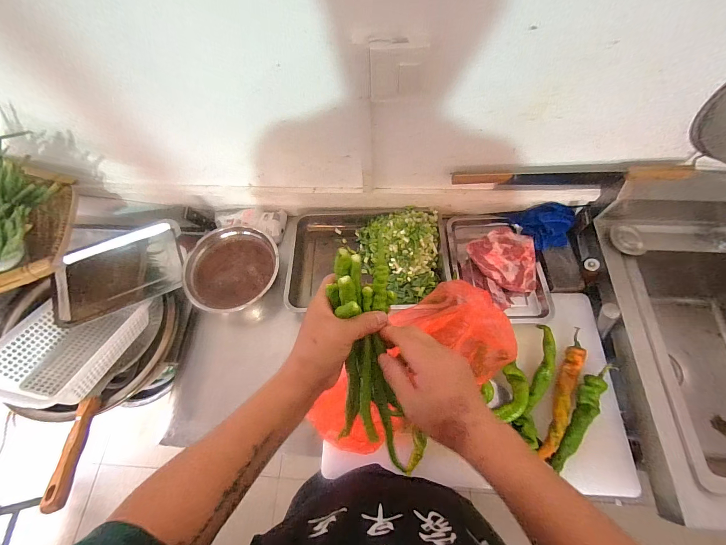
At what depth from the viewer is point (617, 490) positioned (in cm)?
56.5

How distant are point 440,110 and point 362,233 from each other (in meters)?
0.371

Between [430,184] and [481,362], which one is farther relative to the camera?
[430,184]

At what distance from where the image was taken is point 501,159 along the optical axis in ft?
2.151

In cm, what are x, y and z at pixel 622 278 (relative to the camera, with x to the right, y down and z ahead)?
(58.3, 1.3, 68.8)

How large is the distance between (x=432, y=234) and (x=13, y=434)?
1886 millimetres

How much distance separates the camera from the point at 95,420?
4.474 ft

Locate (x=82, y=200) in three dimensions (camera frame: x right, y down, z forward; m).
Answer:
(-0.728, -0.186, 0.796)

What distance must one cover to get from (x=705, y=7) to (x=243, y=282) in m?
0.934

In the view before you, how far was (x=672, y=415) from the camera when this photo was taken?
0.563 m

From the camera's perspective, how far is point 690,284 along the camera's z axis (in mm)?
987

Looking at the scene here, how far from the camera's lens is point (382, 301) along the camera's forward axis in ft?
1.214

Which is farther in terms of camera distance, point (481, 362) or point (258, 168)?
point (258, 168)

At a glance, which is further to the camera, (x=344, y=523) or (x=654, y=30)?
(x=654, y=30)

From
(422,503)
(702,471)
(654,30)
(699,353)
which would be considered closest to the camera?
(422,503)

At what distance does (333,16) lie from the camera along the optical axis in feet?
1.423

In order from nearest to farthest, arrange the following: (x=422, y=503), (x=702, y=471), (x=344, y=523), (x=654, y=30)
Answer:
(x=344, y=523) → (x=422, y=503) → (x=654, y=30) → (x=702, y=471)

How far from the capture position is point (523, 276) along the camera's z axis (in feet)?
2.269

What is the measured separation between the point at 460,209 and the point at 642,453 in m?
0.629

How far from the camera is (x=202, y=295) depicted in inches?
29.73

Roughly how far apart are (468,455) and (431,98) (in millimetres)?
533

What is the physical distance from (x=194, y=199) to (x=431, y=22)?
69.2 centimetres

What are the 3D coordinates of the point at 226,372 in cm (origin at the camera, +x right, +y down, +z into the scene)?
(-33.5, 24.6, 75.4)
